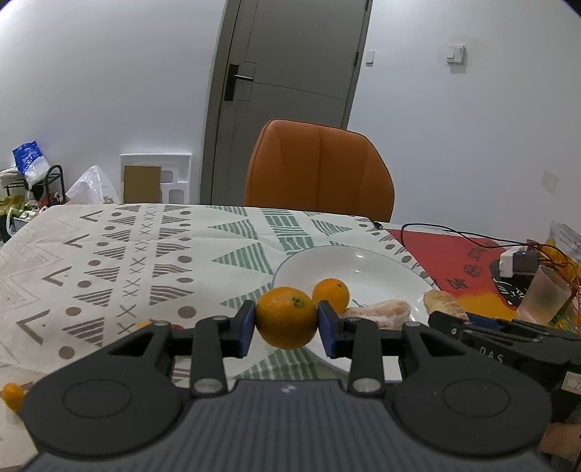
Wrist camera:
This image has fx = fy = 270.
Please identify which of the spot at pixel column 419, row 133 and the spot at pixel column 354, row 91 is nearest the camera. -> The spot at pixel column 419, row 133.
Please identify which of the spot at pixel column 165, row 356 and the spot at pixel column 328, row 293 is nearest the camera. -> The spot at pixel column 165, row 356.
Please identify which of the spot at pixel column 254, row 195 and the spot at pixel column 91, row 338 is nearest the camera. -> The spot at pixel column 91, row 338.
